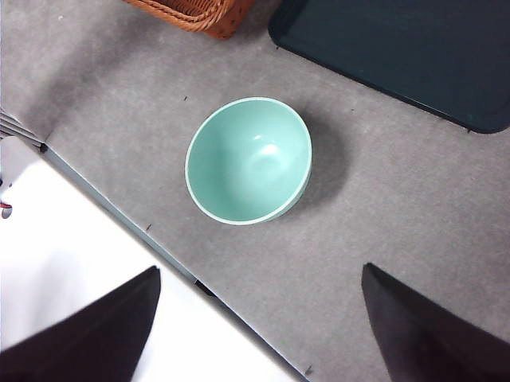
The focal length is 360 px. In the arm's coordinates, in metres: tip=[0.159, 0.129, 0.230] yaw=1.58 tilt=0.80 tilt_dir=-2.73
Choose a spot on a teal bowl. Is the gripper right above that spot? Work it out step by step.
Teal bowl: pixel (249, 161)
Where the gripper would land: (351, 304)
Offset right in the picture ≈ -0.091 m
Offset up in the picture ≈ 0.141 m
Picture right, in the arm's axes = (cos(yaw), sin(yaw)) = (cos(1.58), sin(1.58)) = (-0.009, 1.000)
Picture up, in the arm's axes = (-sin(yaw), cos(yaw)) = (-1.000, -0.009)
Move = offset right × picture right + offset up × picture up = -0.091 × (-0.009, 1.000) + 0.141 × (-1.000, -0.009) = (-0.140, -0.092) m
Goal = tip + move = (0.159, 0.129) + (-0.140, -0.092) = (0.019, 0.037) m
Distance to move = √((-0.140)² + (-0.092)²) = 0.168 m
Lined up (within 0.02 m)? 0.168 ≥ 0.02, so no
